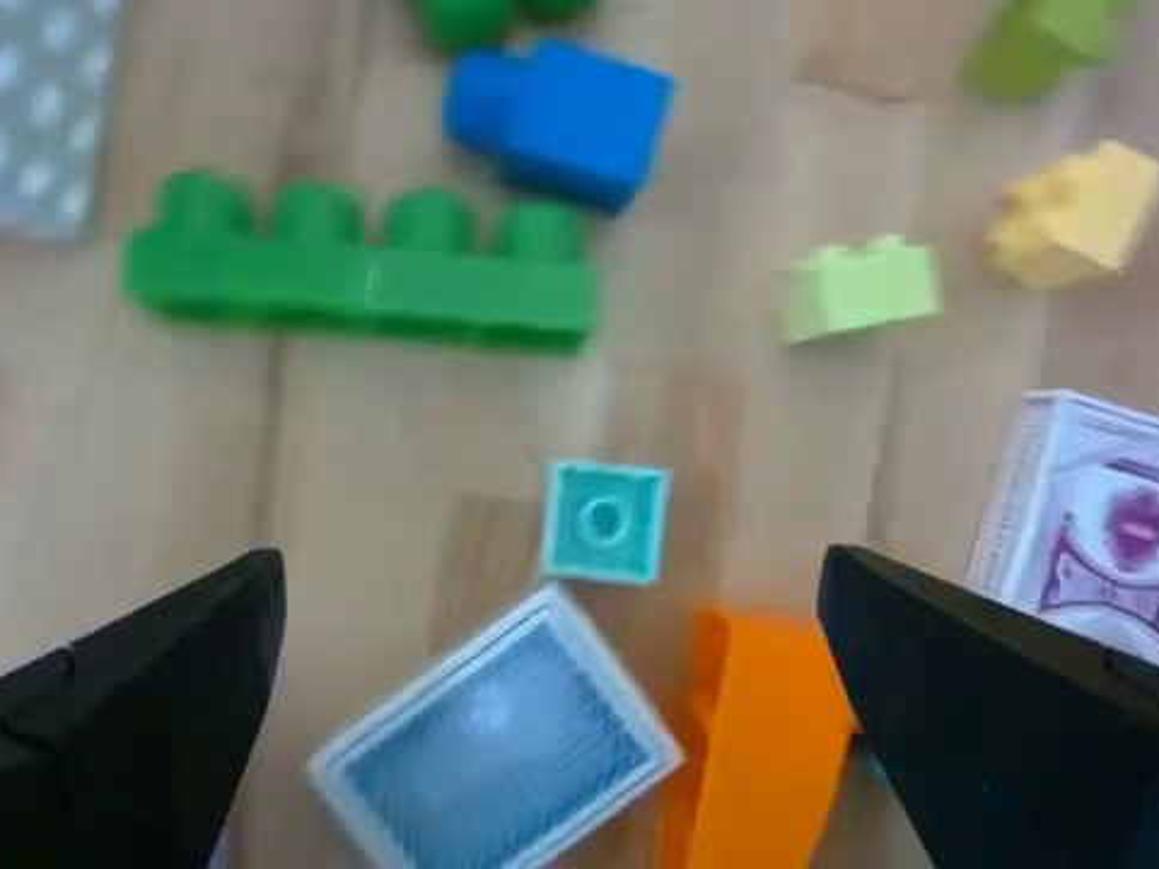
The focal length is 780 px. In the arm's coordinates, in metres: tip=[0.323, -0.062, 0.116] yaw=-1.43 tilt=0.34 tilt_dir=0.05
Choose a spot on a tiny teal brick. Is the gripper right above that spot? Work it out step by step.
Tiny teal brick: at (604, 522)
Going straight down, the gripper lands at: (508, 500)
Gap right in the image ≈ 0.025 m
Gap up in the image ≈ -0.006 m
Image right, in the arm's axes = (cos(yaw), sin(yaw)) = (cos(-1.43), sin(-1.43)) = (0.140, -0.990)
Image up, in the arm's axes = (-sin(yaw), cos(yaw)) = (0.990, 0.140)
Move = gap right × image right + gap up × image up = 0.025 × (0.140, -0.990) + (-0.006) × (0.990, 0.140) = (-0.002, -0.026) m
New position = tip + move = (0.323, -0.062) + (-0.002, -0.026) = (0.321, -0.088) m
Length of the move = √((-0.002)² + (-0.026)²) = 0.026 m
Lined up (within 0.02 m)? 0.026 ≥ 0.02, so no
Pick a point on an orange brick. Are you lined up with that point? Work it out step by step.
Orange brick: at (759, 713)
Going straight down, the gripper lands at: (508, 500)
Gap right in the image ≈ 0.066 m
Gap up in the image ≈ -0.056 m
Image right, in the arm's axes = (cos(yaw), sin(yaw)) = (cos(-1.43), sin(-1.43)) = (0.140, -0.990)
Image up, in the arm's axes = (-sin(yaw), cos(yaw)) = (0.990, 0.140)
Move = gap right × image right + gap up × image up = 0.066 × (0.140, -0.990) + (-0.056) × (0.990, 0.140) = (-0.046, -0.073) m
New position = tip + move = (0.323, -0.062) + (-0.046, -0.073) = (0.277, -0.135) m
Length of the move = √((-0.046)² + (-0.073)²) = 0.086 m
Lined up (within 0.02 m)? 0.086 ≥ 0.02, so no
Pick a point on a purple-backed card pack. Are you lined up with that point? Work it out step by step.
Purple-backed card pack: at (1121, 520)
Going straight down, the gripper lands at: (508, 500)
Gap right in the image ≈ 0.177 m
Gap up in the image ≈ -0.006 m
Image right, in the arm's axes = (cos(yaw), sin(yaw)) = (cos(-1.43), sin(-1.43)) = (0.140, -0.990)
Image up, in the arm's axes = (-sin(yaw), cos(yaw)) = (0.990, 0.140)
Move = gap right × image right + gap up × image up = 0.177 × (0.140, -0.990) + (-0.006) × (0.990, 0.140) = (0.019, -0.176) m
New position = tip + move = (0.323, -0.062) + (0.019, -0.176) = (0.342, -0.238) m
Length of the move = √(0.019² + (-0.176)²) = 0.177 m
Lined up (within 0.02 m)? 0.177 ≥ 0.02, so no
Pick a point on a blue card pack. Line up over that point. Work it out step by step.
Blue card pack: at (493, 737)
Going straight down, the gripper lands at: (508, 500)
Gap right in the image ≈ -0.006 m
Gap up in the image ≈ -0.067 m
Image right, in the arm's axes = (cos(yaw), sin(yaw)) = (cos(-1.43), sin(-1.43)) = (0.140, -0.990)
Image up, in the arm's axes = (-sin(yaw), cos(yaw)) = (0.990, 0.140)
Move = gap right × image right + gap up × image up = -0.006 × (0.140, -0.990) + (-0.067) × (0.990, 0.140) = (-0.067, -0.003) m
New position = tip + move = (0.323, -0.062) + (-0.067, -0.003) = (0.256, -0.065) m
Length of the move = √((-0.067)² + (-0.003)²) = 0.067 m
Lined up to begin with (within 0.02 m)? 0.067 ≥ 0.02, so no
